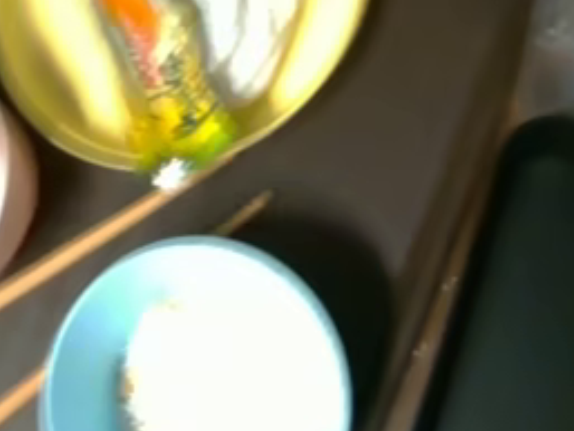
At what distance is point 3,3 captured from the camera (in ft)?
1.16

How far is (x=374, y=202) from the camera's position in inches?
12.75

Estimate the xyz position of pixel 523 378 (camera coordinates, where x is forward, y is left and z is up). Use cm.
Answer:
(30.5, -9.7, -6.6)

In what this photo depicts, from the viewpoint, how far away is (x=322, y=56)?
0.32 metres

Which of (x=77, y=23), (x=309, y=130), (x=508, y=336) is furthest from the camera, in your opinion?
(x=77, y=23)

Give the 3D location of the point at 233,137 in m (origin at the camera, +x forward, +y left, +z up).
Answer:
(0.314, 0.023, 0.034)

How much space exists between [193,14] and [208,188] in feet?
0.26

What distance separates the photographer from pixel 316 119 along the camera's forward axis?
0.33 metres

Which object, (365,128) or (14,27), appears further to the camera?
(14,27)

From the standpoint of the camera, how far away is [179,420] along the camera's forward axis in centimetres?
32.6

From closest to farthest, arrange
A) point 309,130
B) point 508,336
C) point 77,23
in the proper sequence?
1. point 508,336
2. point 309,130
3. point 77,23

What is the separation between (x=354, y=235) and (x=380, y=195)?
21 millimetres

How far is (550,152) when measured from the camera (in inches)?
11.96

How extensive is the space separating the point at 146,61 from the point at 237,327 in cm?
12.6

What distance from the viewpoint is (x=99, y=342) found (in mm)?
321

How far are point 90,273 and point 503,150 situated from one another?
0.20 meters

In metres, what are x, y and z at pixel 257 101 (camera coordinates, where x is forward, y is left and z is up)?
(0.324, 0.013, 0.052)

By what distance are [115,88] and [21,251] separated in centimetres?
9.1

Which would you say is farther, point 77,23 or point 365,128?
point 77,23

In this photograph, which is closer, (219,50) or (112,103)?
(219,50)

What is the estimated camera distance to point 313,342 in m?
0.30

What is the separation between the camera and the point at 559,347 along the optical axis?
30.3cm

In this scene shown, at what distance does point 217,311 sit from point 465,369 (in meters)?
0.11
